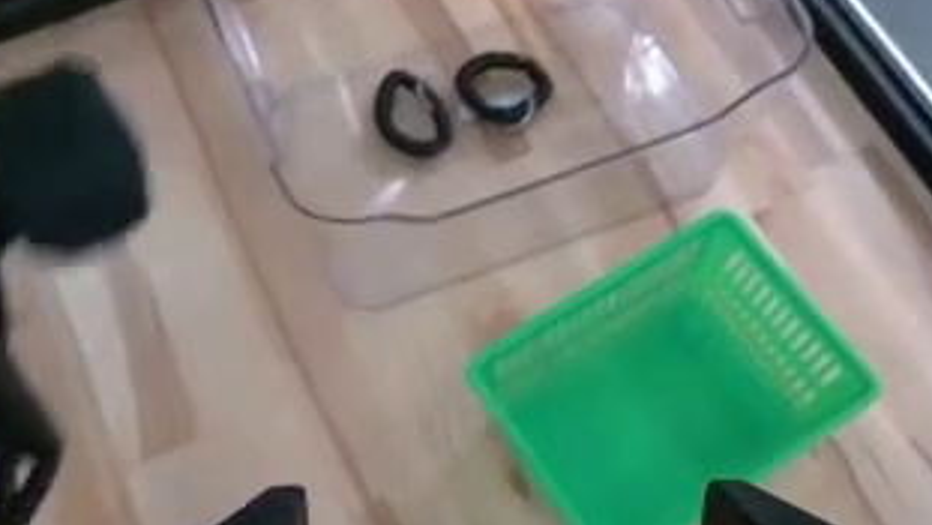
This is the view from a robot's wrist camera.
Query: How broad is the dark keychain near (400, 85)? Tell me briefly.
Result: I'd estimate 53 mm.
